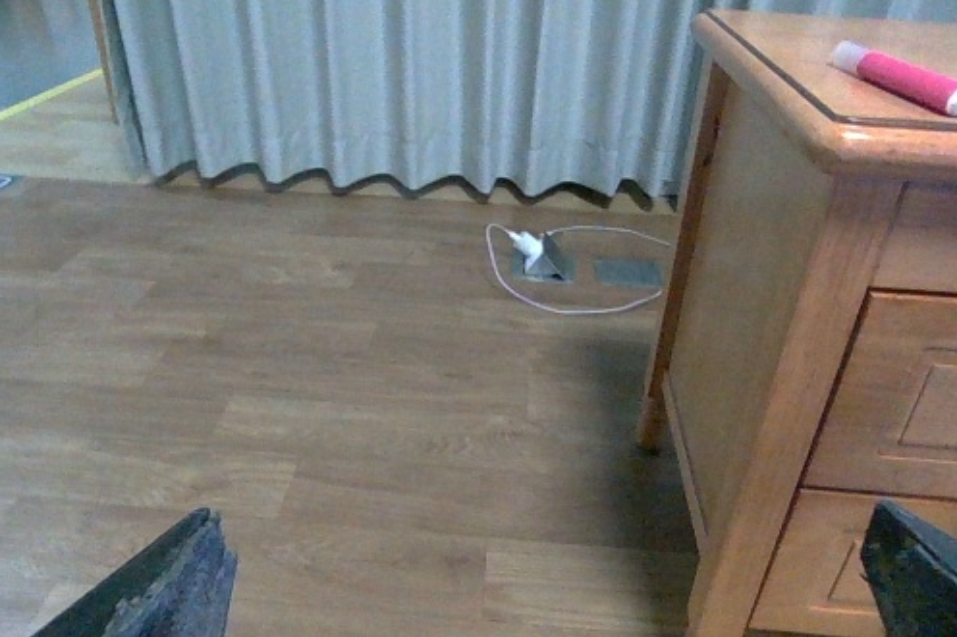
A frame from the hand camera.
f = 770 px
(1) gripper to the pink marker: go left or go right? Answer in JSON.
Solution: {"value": "right"}
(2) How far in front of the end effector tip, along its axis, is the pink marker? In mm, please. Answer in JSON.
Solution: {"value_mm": 335}
